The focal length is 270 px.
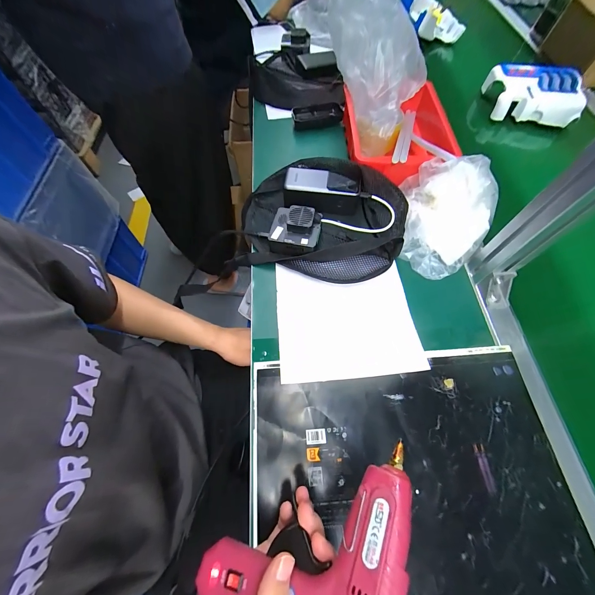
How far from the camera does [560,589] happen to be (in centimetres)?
27.4

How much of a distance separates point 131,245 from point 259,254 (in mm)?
1015

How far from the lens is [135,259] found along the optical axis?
1.229 meters

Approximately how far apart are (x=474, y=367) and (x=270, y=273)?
1.055 feet

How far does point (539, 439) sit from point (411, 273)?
0.270 metres

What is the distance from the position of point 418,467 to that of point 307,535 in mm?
170

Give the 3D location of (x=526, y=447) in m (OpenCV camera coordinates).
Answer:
(0.279, 0.182, 0.330)

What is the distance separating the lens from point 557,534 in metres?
0.291

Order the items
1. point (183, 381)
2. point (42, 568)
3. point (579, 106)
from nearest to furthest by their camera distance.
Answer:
point (42, 568) → point (183, 381) → point (579, 106)

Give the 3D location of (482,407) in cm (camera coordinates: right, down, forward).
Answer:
(23.7, 14.1, 34.8)

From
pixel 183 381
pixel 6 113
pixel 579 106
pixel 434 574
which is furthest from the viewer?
pixel 6 113

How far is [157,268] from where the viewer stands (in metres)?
1.388

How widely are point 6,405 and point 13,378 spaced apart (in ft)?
0.057

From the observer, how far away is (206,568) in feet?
0.731

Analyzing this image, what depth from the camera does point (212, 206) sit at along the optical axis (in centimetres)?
107.1

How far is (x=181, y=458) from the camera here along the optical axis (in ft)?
1.216

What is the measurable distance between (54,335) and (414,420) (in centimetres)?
38.7

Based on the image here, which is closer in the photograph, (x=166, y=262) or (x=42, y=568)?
(x=42, y=568)

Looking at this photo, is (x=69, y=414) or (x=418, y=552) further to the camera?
(x=418, y=552)

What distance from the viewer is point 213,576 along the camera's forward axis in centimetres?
21.8

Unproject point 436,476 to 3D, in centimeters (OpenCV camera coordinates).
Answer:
(16.1, 20.8, 31.6)

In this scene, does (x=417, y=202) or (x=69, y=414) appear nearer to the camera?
(x=69, y=414)

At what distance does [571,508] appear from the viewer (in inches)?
11.85
